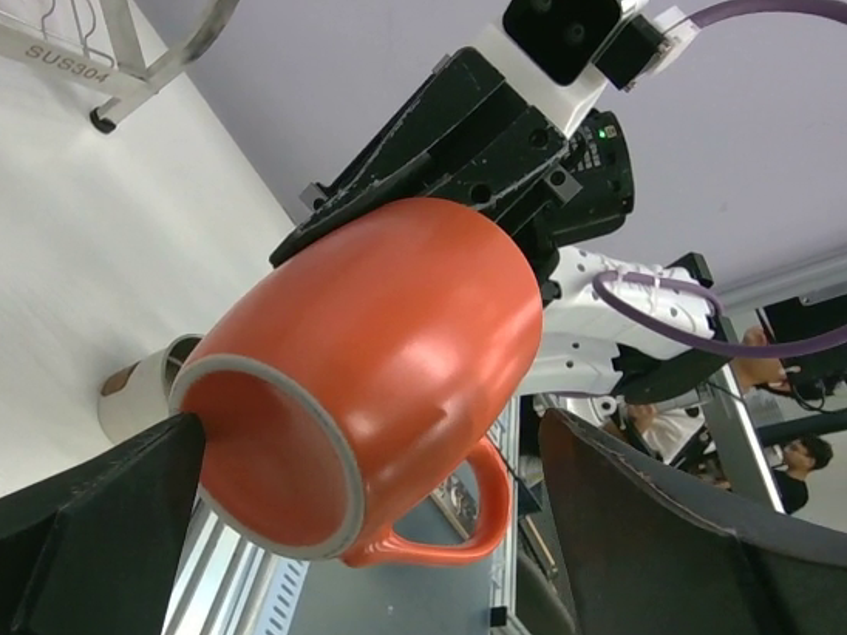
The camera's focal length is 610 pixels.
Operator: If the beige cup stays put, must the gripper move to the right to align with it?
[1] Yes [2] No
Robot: [2] No
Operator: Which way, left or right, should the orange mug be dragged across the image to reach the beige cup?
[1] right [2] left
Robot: [2] left
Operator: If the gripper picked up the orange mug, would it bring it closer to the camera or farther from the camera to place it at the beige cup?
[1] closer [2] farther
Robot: [2] farther
